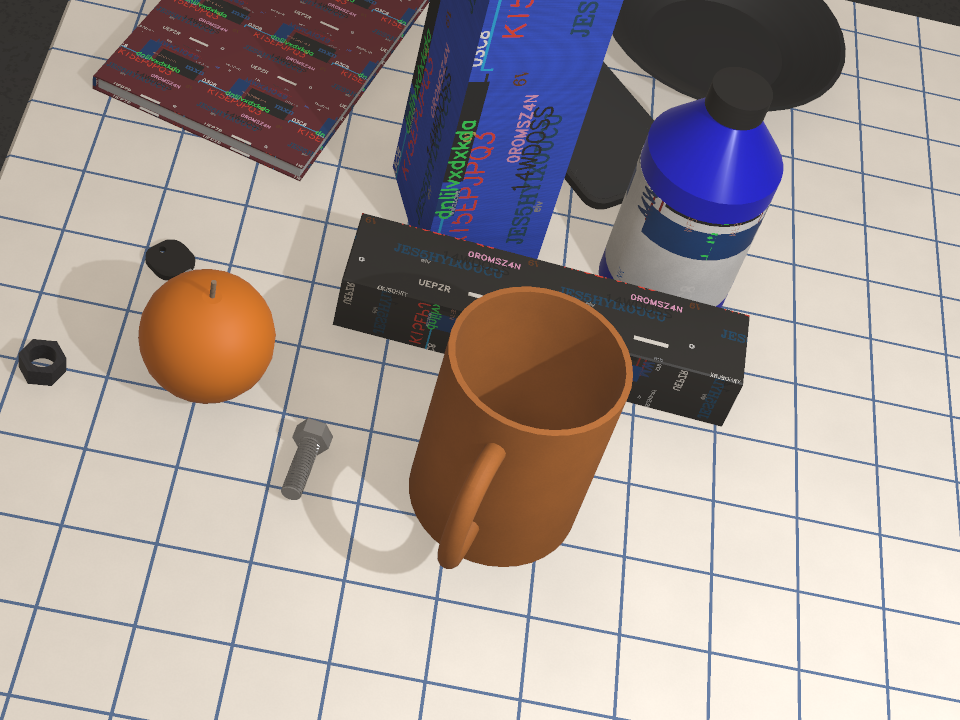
I need the actual distance from the mug at [517, 466] to the box at [452, 272], not the on-screen one.
1: 0.06m 2: 0.04m 3: 0.15m 4: 0.10m

3

I need the actual distance from the bolt at [305, 455] to the bottle at [698, 193], not the on-screen one.
1: 0.23m 2: 0.46m 3: 0.11m 4: 0.05m

1

I need the actual distance from point [489, 201] to point [201, 263], not the on-screen one.
1: 0.43m 2: 0.15m 3: 0.25m

2

I need the actual distance from point [649, 40] to point [691, 326], not the on-screen one.
1: 0.25m 2: 0.07m 3: 0.50m 4: 0.13m

1

I need the actual distance from point [236, 190] to point [311, 714], not the on-screen one.
1: 0.30m 2: 0.44m

1

Say the depth of point [236, 190].
1: 2.68m 2: 1.58m 3: 0.93m 4: 0.55m

3

What's the camera's distance to the mug at [517, 466]?
1: 0.76m 2: 1.66m

1

depth of the bolt at [305, 455]
1: 0.45m 2: 0.82m

2

